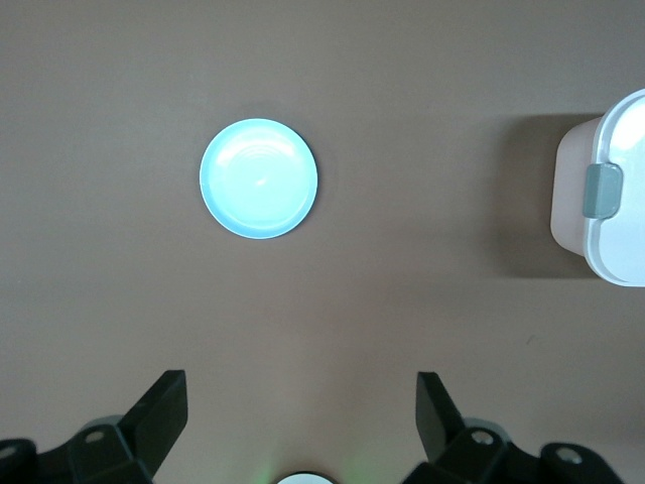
[INFO] the light blue plate seen at column 258, row 175 physical width (millimetres): 184
[INFO] camera-to-light blue plate seen at column 258, row 175 distance (millimetres): 621
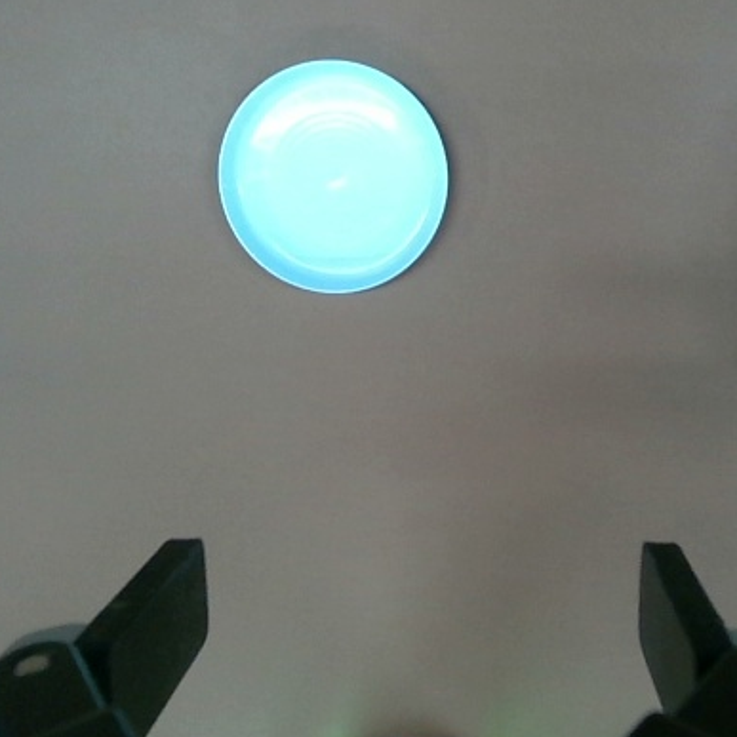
[INFO] camera-to-light blue plate seen at column 334, row 155 distance (millimetres): 603
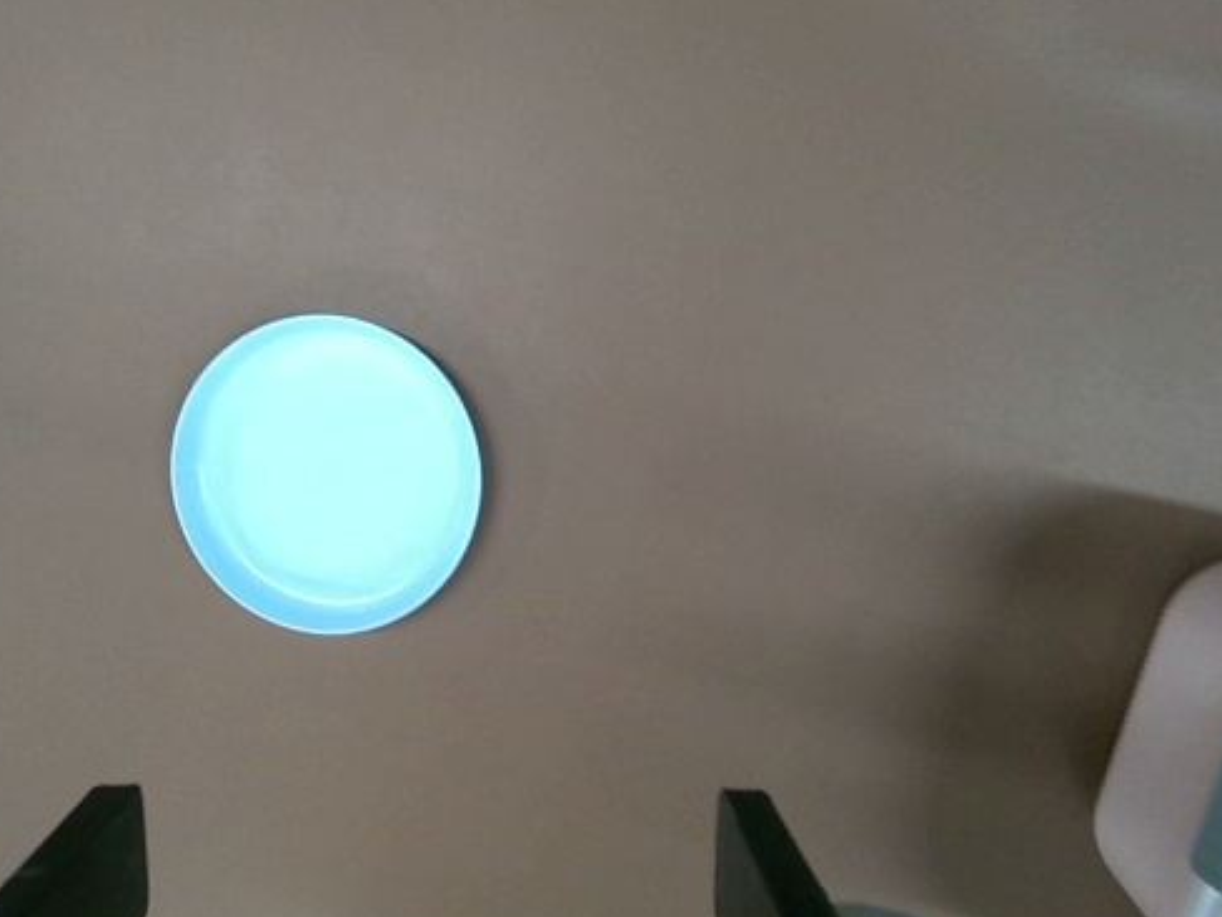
[INFO] camera-to-white container seen at column 1180, row 790 distance (millimetres): 442
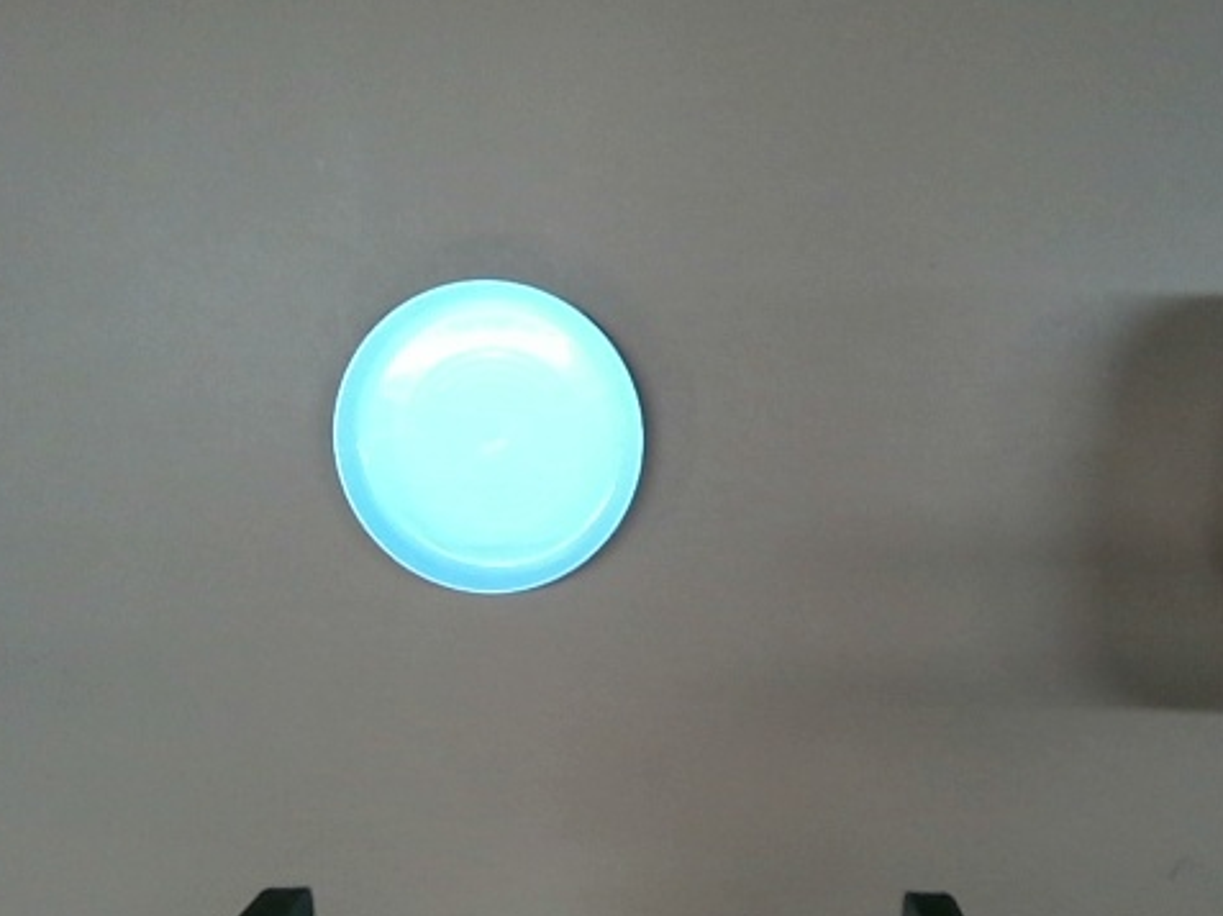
[INFO] camera-to-light blue plate seen at column 488, row 434 distance (millimetres): 604
